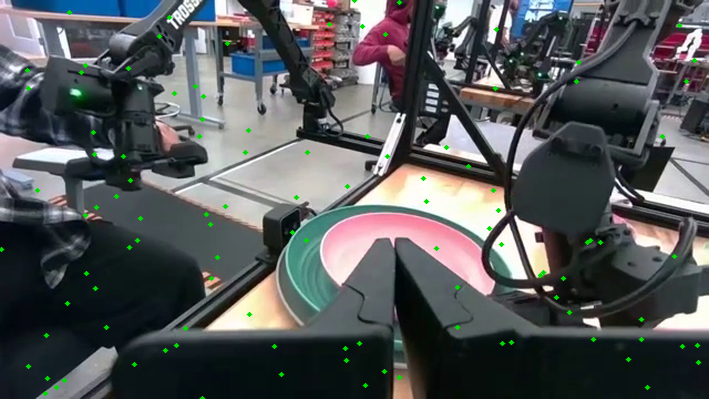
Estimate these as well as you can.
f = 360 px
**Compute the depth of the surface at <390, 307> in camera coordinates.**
Maybe 6.5 centimeters.

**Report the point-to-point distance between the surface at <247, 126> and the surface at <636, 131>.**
Around 432.7 centimeters, point to point.

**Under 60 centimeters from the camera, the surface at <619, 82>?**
Yes

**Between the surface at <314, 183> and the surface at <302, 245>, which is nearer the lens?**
The surface at <302, 245>.

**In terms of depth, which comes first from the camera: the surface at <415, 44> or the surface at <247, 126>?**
The closer one is the surface at <415, 44>.

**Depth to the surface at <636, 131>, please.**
About 26.8 centimeters from the camera.

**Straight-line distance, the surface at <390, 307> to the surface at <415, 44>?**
Around 77.2 centimeters.

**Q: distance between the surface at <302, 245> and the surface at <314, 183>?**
I get 251.8 centimeters.

